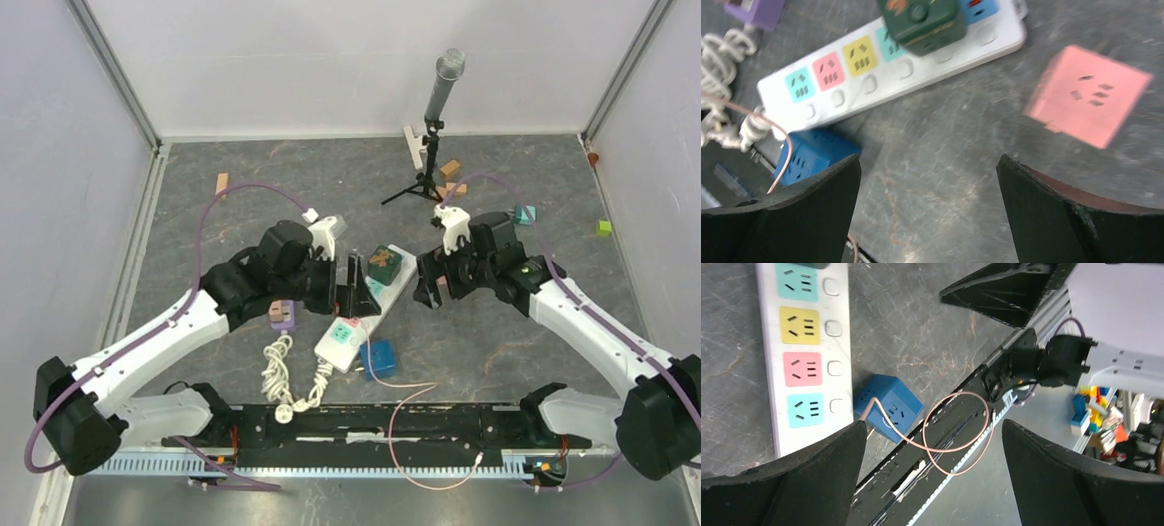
If the end effector travels 10 centimeters straight along where it's pointed, does it stop short of the blue cube located at (888, 406)?
a: No
b: Yes
a

Is the blue cube located at (888, 406) left or right of the robot hand?
a: left
b: right
a

